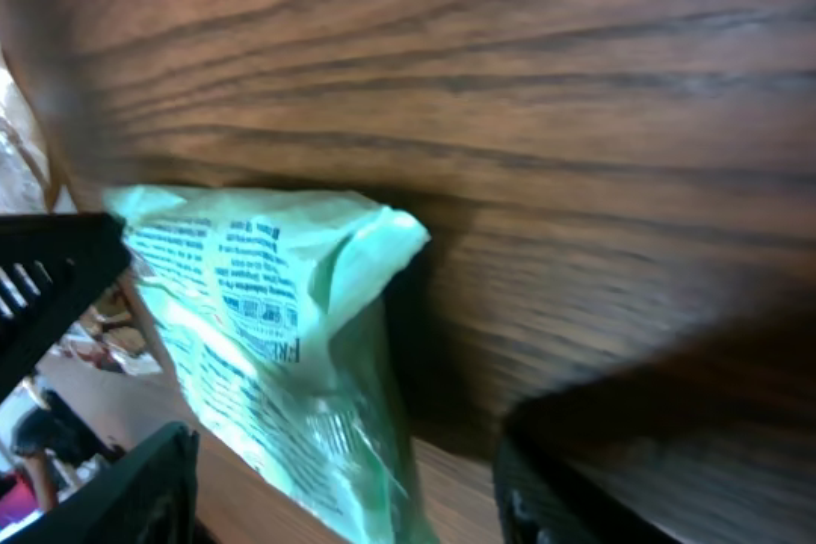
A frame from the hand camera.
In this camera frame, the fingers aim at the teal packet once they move up.
